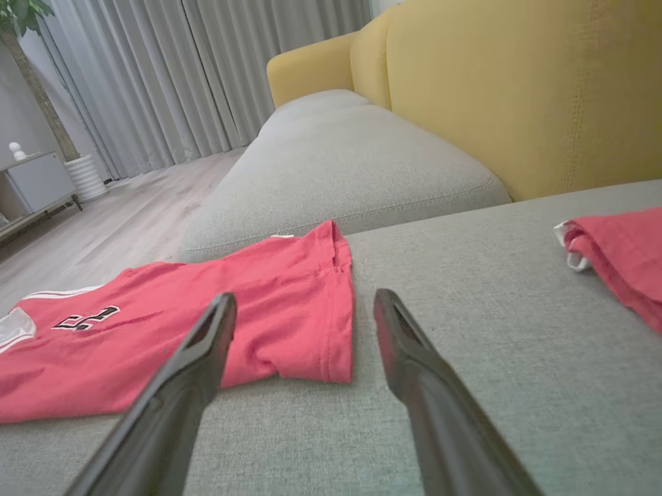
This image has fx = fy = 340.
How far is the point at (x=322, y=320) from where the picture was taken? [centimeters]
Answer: 20.9 cm
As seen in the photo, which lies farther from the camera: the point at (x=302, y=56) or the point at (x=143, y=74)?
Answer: the point at (x=143, y=74)
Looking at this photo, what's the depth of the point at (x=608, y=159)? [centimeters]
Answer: 44.9 cm
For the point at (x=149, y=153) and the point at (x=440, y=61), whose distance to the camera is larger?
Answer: the point at (x=149, y=153)
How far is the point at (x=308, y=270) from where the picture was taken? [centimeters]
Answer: 27.2 cm
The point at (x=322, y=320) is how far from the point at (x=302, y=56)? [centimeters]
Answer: 268.3 cm
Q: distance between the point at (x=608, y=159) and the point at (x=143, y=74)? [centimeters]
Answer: 378.4 cm
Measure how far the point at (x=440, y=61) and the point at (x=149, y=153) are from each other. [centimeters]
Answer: 347.7 cm
